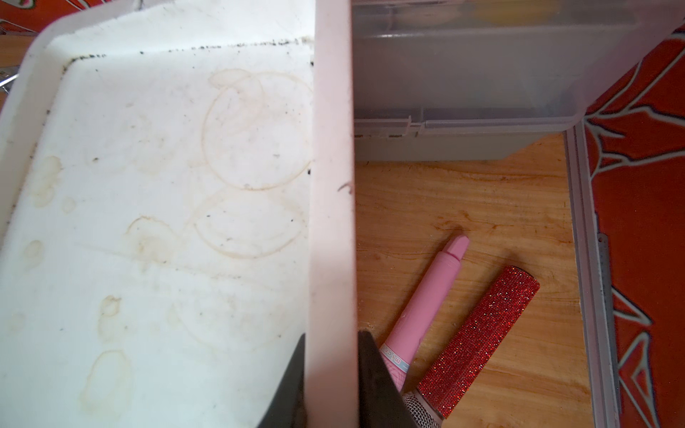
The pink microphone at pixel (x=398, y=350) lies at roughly 28.3 centimeters from the camera.
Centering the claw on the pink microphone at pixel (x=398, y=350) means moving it 7.0 centimeters to the right and 17.7 centimeters down.
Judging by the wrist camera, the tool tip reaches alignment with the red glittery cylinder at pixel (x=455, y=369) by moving down.
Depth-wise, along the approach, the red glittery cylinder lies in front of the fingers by 10.6 centimeters.
